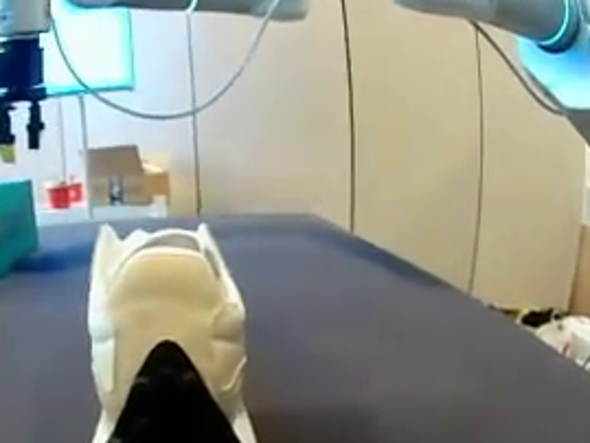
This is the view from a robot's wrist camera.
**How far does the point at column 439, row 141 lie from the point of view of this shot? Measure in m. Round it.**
The camera is 2.50 metres from the point at column 439, row 141.

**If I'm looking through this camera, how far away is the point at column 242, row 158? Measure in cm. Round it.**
The camera is 241 centimetres from the point at column 242, row 158.

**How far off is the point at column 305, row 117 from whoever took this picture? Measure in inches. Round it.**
Estimated at 94 inches.

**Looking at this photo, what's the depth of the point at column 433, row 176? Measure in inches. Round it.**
I'd say 100 inches.

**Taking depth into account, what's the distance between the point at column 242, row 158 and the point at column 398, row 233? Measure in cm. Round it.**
They're about 93 centimetres apart.

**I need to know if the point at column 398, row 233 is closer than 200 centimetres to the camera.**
no

